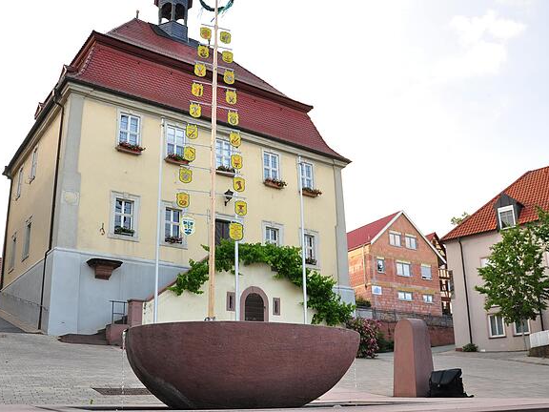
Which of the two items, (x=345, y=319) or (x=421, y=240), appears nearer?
(x=345, y=319)

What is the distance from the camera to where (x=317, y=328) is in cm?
571

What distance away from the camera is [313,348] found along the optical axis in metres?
5.62

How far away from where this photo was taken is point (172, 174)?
75.1 ft

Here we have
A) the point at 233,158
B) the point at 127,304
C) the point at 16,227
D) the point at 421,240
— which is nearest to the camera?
the point at 233,158

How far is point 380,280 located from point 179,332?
1784 inches

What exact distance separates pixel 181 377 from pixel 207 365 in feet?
0.91

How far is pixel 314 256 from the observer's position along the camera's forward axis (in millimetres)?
26642

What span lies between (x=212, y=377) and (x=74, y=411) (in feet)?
4.09

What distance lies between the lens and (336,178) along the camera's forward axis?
28.6 metres

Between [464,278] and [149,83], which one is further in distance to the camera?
[464,278]

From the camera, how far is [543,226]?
25.9 metres

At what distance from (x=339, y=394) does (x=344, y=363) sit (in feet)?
13.0

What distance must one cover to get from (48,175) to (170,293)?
6953mm

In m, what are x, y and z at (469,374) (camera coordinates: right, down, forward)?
(5.15, 4.45, 16.48)

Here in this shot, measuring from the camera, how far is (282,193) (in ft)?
86.5

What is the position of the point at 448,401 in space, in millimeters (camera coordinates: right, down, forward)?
(1798, 2018, 6445)

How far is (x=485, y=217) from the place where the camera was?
3401cm

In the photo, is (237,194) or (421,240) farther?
(421,240)

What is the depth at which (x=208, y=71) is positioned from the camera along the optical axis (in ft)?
81.0

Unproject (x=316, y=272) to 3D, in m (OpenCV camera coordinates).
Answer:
(1.62, 2.54, 23.62)

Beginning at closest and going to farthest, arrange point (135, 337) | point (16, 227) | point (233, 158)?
point (135, 337) < point (233, 158) < point (16, 227)

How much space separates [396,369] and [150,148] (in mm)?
15340
